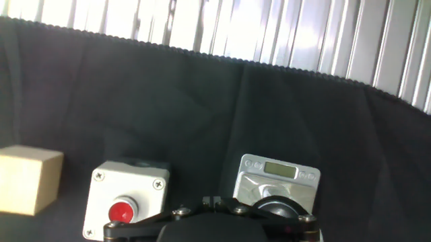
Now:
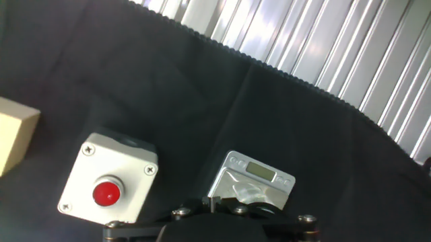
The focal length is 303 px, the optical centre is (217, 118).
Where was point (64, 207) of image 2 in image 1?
[89, 233]
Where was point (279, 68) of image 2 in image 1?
[273, 63]
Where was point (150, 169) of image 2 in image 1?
[158, 184]
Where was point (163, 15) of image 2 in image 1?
[152, 42]
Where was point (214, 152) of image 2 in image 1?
[228, 160]
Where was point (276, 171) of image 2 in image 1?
[296, 167]
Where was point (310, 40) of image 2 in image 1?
[299, 25]
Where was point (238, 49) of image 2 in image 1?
[228, 55]
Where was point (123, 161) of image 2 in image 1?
[132, 180]
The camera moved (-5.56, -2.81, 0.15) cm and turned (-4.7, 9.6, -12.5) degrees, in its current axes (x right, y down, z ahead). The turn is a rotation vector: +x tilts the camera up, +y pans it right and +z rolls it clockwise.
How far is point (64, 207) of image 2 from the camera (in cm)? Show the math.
Match in image 1: (89, 233)
Lens distortion: small
With the camera's turn undone = (89, 233) rotated by (4.7, -9.6, 12.5) degrees = (7, 177)
Shift in x = 7 − 64 = -57 px
Pixels from centre = 7 − 217 = -210 px
Depth = (focal length × move right − pixels from centre × move ahead) / shift = (303 × (-5.56) − (-210) × 0.15) / (-57) = (-1684.68 − (-31.5)) / (-57) = -1653.18 / (-57) = 29.0 cm
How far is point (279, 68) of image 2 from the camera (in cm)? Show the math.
Match in image 1: (273, 63)
Lens distortion: small
With the camera's turn undone = (273, 63) rotated by (4.7, -9.6, 12.5) degrees = (236, 46)
Shift in x = 236 − 279 = -43 px
Pixels from centre = 236 − 217 = 19 px
Depth = (focal length × move right − pixels from centre × move ahead) / shift = (303 × (-5.56) − 19 × 0.15) / (-43) = (-1684.68 − 2.85) / (-43) = -1687.53 / (-43) = 39.2 cm
